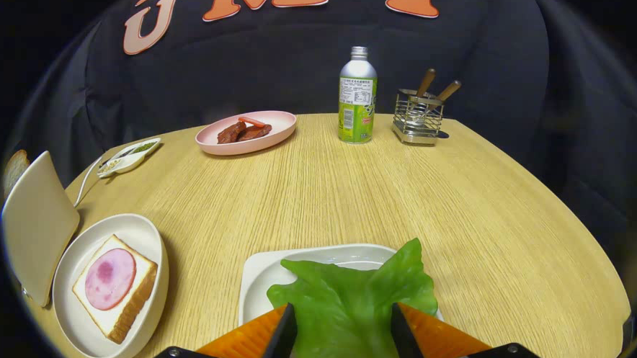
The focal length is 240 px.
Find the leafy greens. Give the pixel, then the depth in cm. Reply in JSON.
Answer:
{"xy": [349, 319], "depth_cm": 11.6}

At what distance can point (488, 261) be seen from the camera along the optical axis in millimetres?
162

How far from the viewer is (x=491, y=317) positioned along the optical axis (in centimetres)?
10.9

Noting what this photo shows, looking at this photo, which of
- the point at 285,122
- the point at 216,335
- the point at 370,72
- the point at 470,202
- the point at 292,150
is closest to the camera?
the point at 216,335

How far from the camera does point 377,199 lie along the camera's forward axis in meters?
0.263

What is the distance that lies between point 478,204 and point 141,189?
1.671ft

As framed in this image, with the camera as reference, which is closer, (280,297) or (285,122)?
(280,297)

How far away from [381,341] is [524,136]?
921mm

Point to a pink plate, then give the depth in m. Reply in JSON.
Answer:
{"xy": [277, 133], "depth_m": 0.393}

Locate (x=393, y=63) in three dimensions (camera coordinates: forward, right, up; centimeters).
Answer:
(58.2, 20.0, 39.5)

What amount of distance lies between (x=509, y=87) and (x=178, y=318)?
96.2cm

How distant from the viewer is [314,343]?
0.342 ft

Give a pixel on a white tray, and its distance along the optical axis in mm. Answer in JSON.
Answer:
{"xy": [270, 272], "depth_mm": 163}

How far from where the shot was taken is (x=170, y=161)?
413 millimetres

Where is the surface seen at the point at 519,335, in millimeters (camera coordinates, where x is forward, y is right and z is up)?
(85, 148, -126)

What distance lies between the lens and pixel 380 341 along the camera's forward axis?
102 millimetres

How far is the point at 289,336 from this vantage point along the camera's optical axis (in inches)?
3.97

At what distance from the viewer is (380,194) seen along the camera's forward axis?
27.1 centimetres

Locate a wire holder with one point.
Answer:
[417, 117]

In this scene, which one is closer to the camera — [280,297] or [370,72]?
[280,297]

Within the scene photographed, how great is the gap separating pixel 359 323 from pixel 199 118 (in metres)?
0.823

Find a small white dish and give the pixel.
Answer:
(129, 155)

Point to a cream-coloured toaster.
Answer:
(39, 222)
